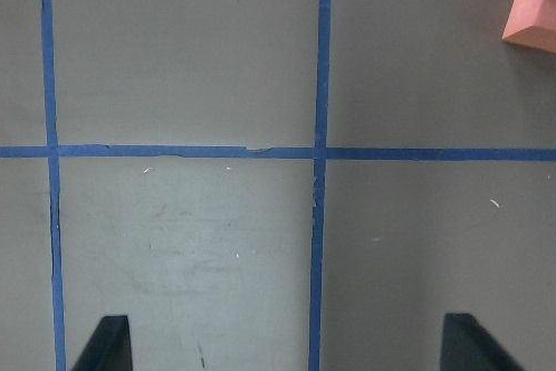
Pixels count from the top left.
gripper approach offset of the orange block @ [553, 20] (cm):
23.7
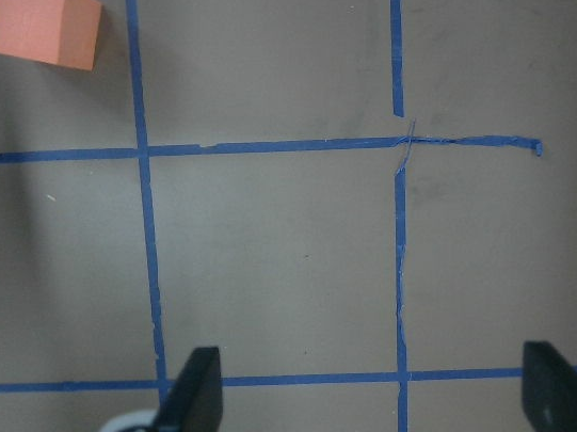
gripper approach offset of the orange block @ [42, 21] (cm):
25.2
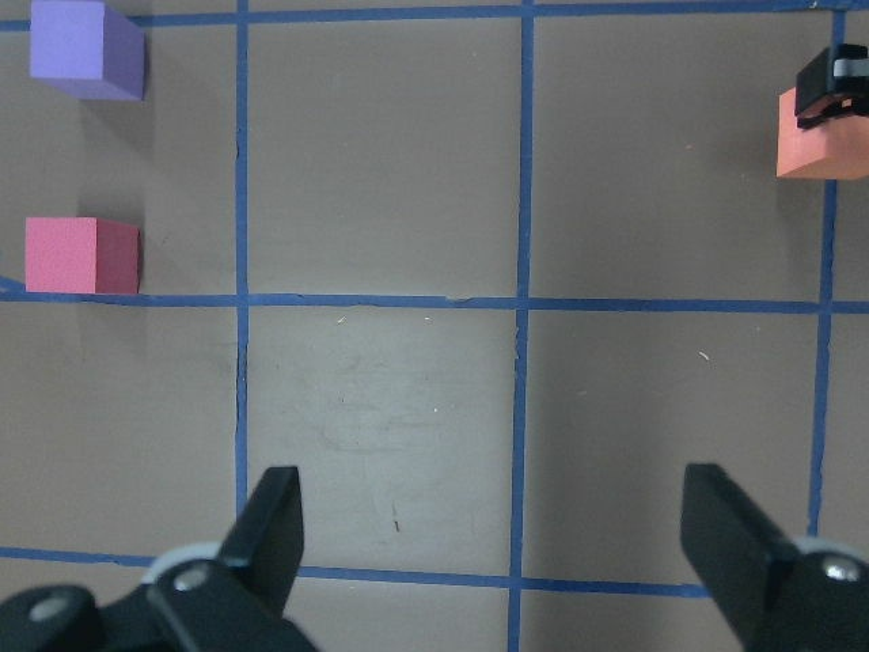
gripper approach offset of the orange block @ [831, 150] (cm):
28.9
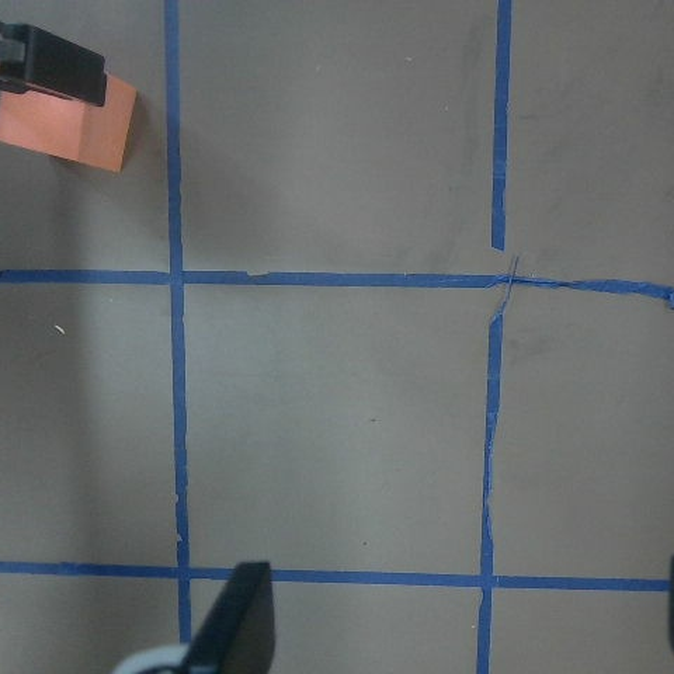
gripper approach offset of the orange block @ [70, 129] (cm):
28.2
